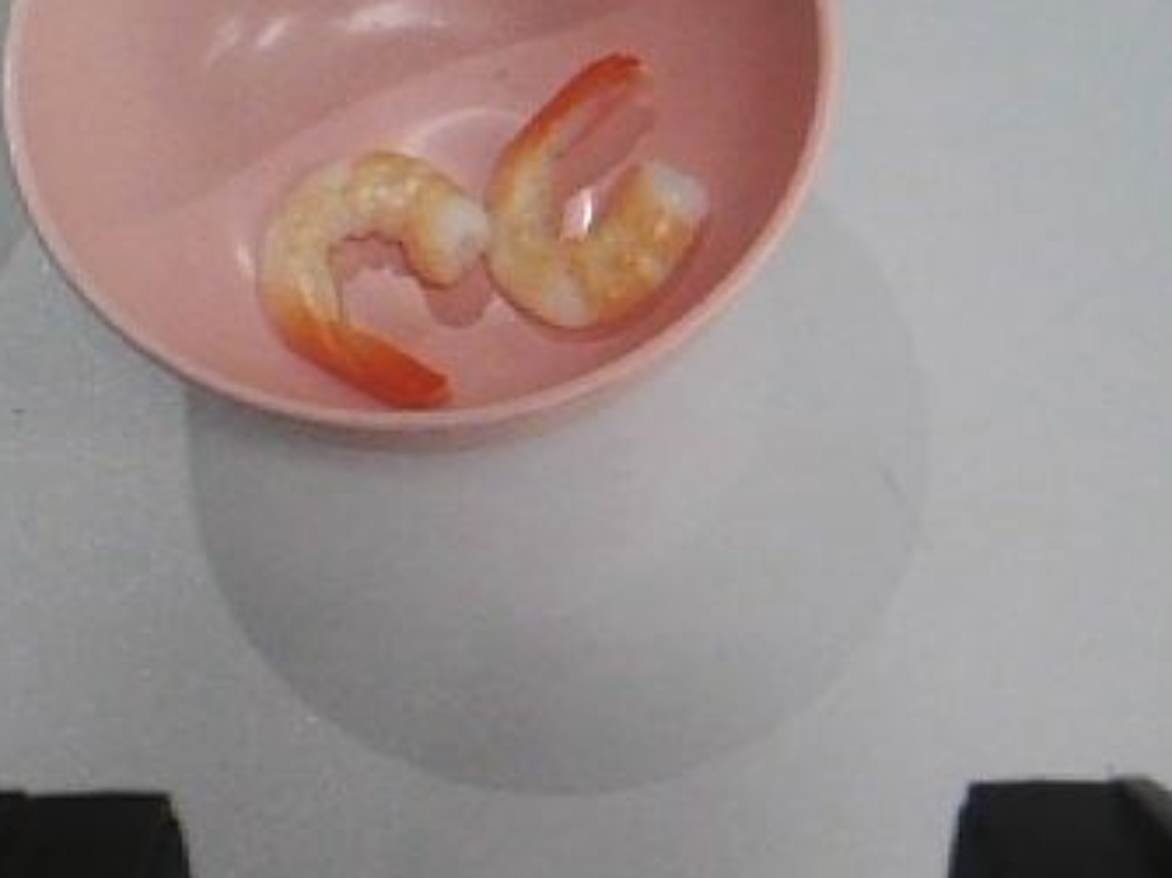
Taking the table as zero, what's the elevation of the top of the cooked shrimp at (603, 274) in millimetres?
about 24 millimeters

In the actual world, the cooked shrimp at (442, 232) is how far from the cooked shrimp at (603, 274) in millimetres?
about 31 millimeters

